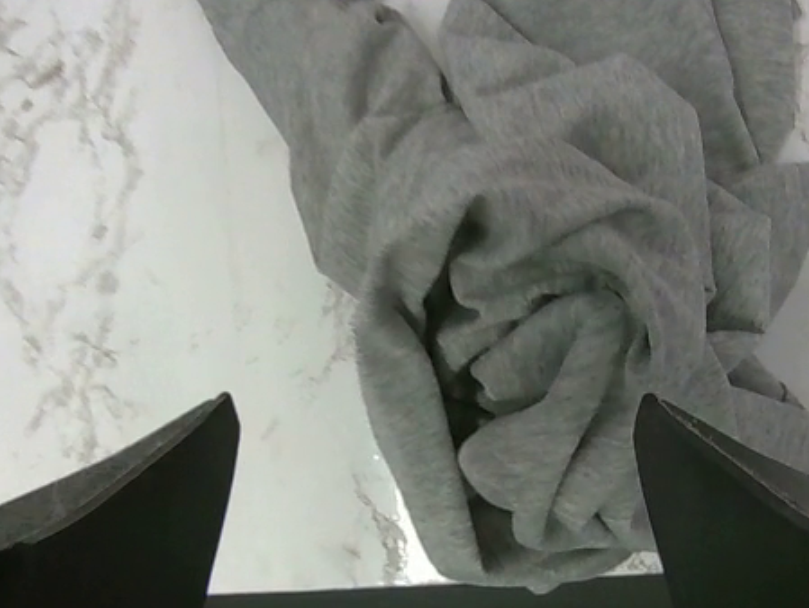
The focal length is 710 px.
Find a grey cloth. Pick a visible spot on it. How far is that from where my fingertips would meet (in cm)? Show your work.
Where the fingertips would meet: at (434, 419), depth ≈ 14.9 cm
Grey cloth: at (564, 228), depth ≈ 18.4 cm
Forward = object depth - fingertip depth = 18.4 - 14.9 = 3.5 cm
Right of the fingertips ≈ 3.4 cm
Down from the fingertips ≈ -4.5 cm
Total distance = √(forward² + right² + down²) = √(3.5² + 3.4² + (-4.5)²) = 6.6 cm
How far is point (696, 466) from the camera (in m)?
0.115
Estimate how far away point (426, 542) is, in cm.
24.2
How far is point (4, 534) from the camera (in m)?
0.080
